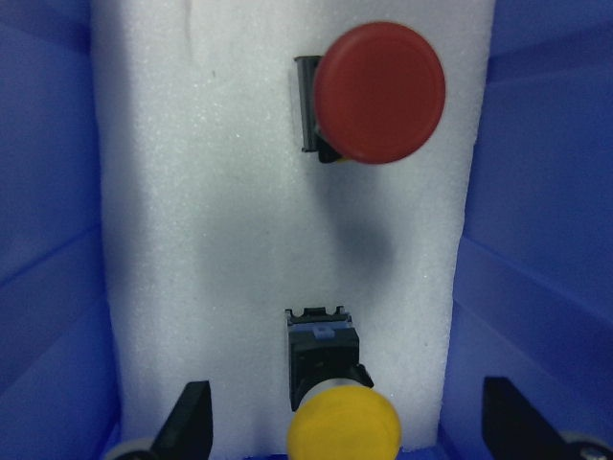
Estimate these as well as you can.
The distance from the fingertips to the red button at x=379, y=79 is 107 millimeters.
